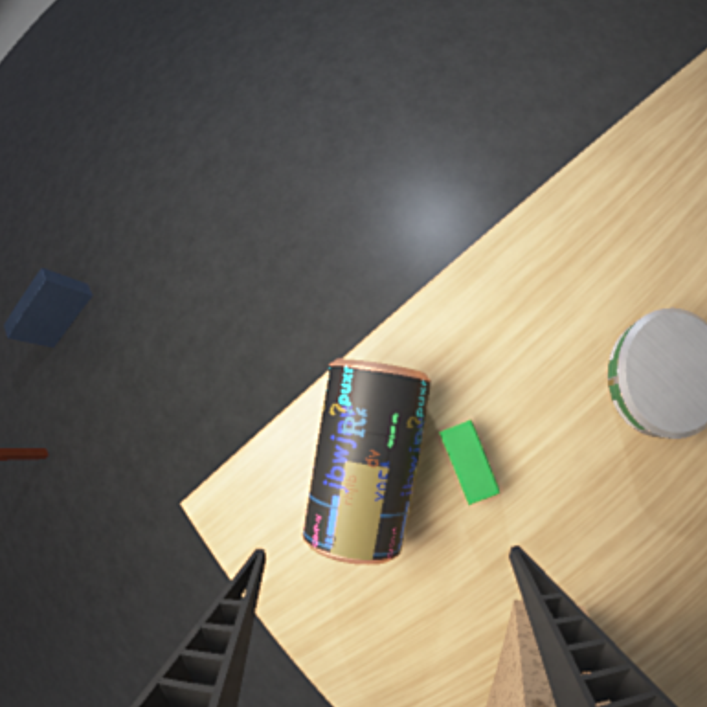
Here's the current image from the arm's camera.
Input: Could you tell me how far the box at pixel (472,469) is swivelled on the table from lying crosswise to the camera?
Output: approx. 69°
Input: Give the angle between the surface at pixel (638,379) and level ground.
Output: approx. 0°
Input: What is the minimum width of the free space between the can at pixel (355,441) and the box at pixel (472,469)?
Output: approx. 1.1 centimeters
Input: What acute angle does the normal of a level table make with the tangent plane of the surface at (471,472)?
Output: approx. 90°
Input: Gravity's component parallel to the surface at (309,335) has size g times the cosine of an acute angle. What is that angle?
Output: approx. 90°
